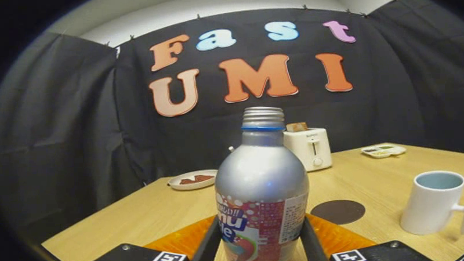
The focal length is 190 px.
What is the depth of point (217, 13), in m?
0.672
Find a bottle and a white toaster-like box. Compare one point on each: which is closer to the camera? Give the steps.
Bottle: at (261, 185), depth ≈ 10.1 cm
White toaster-like box: at (308, 142), depth ≈ 49.3 cm
Compare the depths: 10.1 < 49.3
Answer: bottle
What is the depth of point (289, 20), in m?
0.646
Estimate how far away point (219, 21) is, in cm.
66.6
